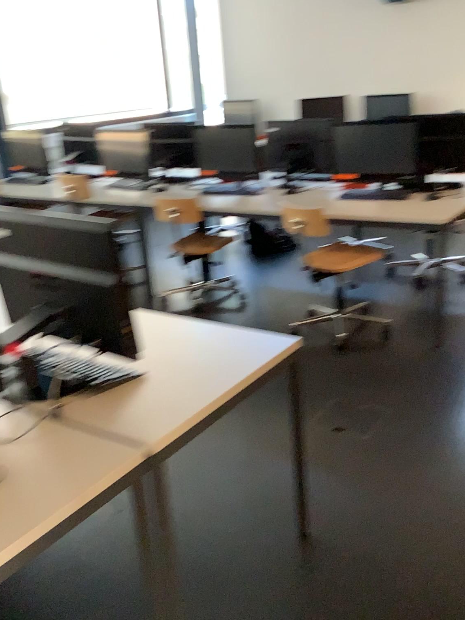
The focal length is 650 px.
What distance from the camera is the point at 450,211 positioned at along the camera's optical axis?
3.64 metres

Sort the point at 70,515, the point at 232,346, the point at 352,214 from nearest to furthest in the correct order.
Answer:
1. the point at 70,515
2. the point at 232,346
3. the point at 352,214

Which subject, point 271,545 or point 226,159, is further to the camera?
point 226,159

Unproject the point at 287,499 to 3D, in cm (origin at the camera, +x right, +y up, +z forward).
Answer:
(21, -73, 253)

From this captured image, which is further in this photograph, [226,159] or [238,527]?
[226,159]

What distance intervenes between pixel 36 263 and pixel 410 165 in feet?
9.83

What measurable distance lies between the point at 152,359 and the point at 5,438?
54 centimetres

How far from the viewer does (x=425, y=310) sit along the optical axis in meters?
4.15

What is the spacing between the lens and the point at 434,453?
8.90ft

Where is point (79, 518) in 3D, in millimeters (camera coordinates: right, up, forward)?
(-324, -440, 1396)

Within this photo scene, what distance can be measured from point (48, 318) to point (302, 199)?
2.53 m

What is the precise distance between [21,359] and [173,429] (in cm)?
52

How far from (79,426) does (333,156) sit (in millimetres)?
3021

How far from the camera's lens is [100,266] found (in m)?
1.62

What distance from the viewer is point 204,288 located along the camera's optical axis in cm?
475

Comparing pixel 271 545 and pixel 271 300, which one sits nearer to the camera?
pixel 271 545

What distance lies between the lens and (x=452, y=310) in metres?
4.25

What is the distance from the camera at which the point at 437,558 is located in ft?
7.05

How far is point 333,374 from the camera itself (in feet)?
11.6

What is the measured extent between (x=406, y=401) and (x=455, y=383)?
0.32 metres

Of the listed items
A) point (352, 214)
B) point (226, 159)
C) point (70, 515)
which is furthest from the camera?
point (226, 159)

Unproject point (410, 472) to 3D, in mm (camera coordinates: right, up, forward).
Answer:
(712, -650, 2608)

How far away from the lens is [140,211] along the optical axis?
4424 millimetres
